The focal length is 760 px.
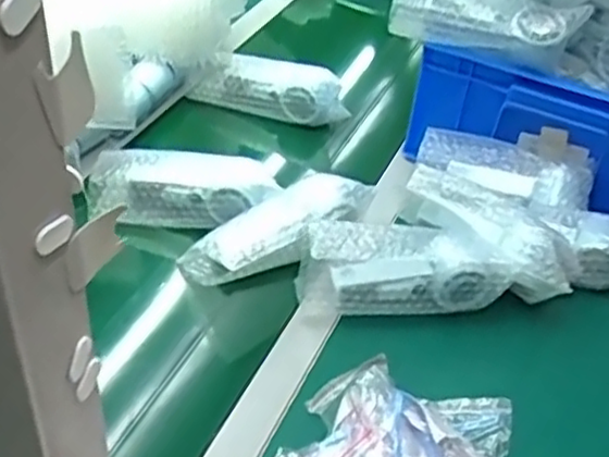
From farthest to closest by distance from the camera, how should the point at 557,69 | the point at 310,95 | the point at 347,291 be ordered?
the point at 310,95
the point at 557,69
the point at 347,291

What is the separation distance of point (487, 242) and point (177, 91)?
1.549 feet

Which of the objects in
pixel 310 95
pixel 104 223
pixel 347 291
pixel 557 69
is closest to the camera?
pixel 104 223

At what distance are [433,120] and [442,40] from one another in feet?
0.342

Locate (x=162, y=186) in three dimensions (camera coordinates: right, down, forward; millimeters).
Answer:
(-153, -45, 821)

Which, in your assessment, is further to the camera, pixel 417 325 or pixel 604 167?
pixel 604 167

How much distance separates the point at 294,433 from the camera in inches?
25.06

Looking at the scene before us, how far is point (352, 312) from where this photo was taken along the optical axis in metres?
0.732

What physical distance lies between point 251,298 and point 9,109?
0.592 m

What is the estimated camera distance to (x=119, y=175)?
2.679 feet

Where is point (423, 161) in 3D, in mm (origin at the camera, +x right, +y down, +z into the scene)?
(138, -77, 883)

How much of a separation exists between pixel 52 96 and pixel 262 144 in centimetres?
82.6

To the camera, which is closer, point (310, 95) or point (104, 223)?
point (104, 223)

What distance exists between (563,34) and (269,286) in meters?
0.394

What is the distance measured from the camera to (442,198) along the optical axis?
820 mm

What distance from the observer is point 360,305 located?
0.730 meters

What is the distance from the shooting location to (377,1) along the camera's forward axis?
1397 mm

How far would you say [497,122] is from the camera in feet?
2.836

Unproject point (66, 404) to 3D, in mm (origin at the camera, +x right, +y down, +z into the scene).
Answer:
(-92, 68, 297)

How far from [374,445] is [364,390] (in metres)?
0.045

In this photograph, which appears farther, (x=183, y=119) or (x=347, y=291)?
(x=183, y=119)

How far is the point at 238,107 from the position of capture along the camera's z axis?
1013 millimetres

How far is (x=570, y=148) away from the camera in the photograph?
837mm
